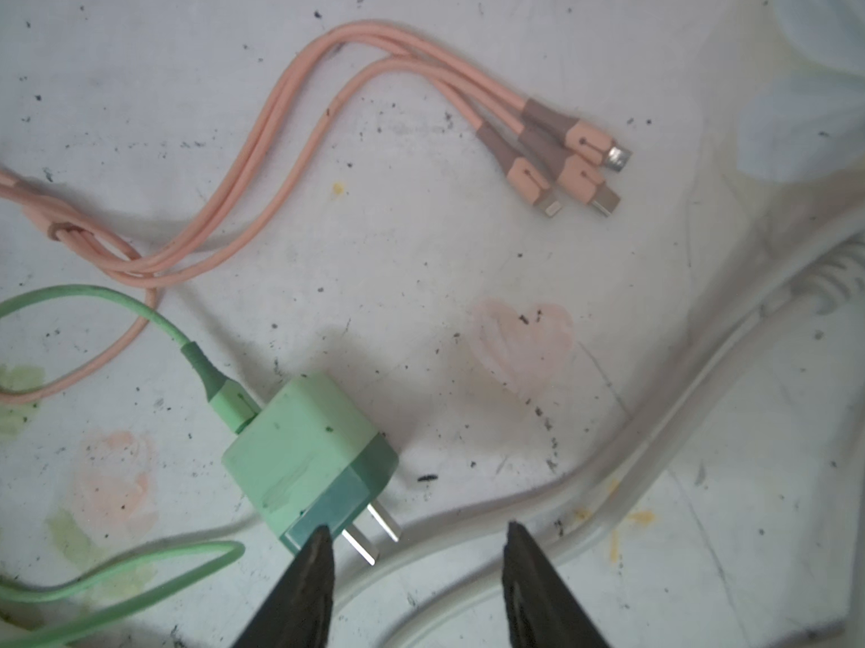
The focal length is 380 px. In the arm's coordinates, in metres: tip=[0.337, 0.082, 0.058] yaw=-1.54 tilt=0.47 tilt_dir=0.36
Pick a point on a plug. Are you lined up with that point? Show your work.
Plug: at (593, 143)
Going straight down, the gripper lands at: (435, 470)
Offset right in the image ≈ 0.053 m
Offset up in the image ≈ 0.106 m
Image right, in the arm's axes = (cos(yaw), sin(yaw)) = (cos(-1.54), sin(-1.54)) = (0.031, -1.000)
Image up, in the arm's axes = (-sin(yaw), cos(yaw)) = (1.000, 0.031)
Move = offset right × image right + offset up × image up = 0.053 × (0.031, -1.000) + 0.106 × (1.000, 0.031) = (0.108, -0.050) m
Goal = tip + move = (0.337, 0.082) + (0.108, -0.050) = (0.445, 0.032) m
Distance to move = √(0.108² + (-0.050)²) = 0.119 m
Lined up (within 0.02 m)? 0.119 ≥ 0.02, so no
